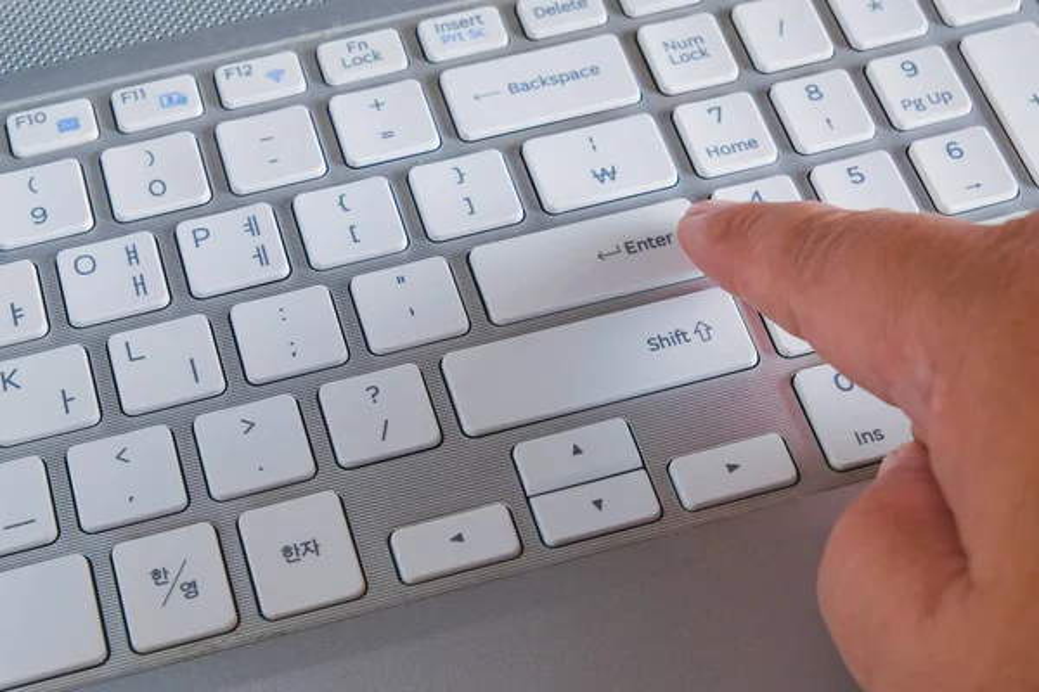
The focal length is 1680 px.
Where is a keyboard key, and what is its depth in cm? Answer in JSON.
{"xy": [587, 355], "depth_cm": 25.8}
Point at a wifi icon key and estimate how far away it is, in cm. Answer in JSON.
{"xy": [260, 80], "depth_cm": 27.9}
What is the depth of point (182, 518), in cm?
24.7
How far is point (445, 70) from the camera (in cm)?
28.1
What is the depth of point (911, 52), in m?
0.283
